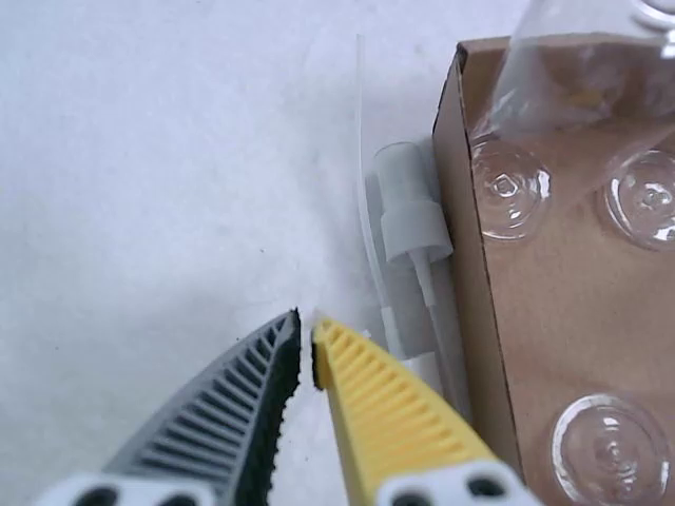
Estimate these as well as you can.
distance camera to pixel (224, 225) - 7.2 inches.
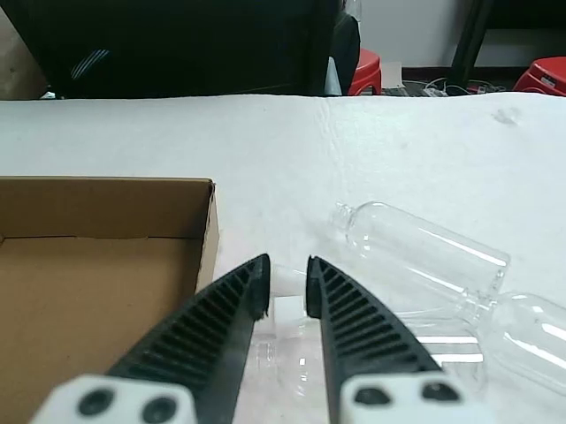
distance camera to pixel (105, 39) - 21.2 inches.
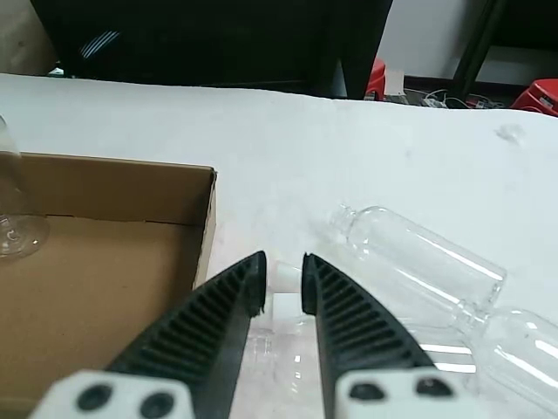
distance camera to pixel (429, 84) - 80.7 inches.
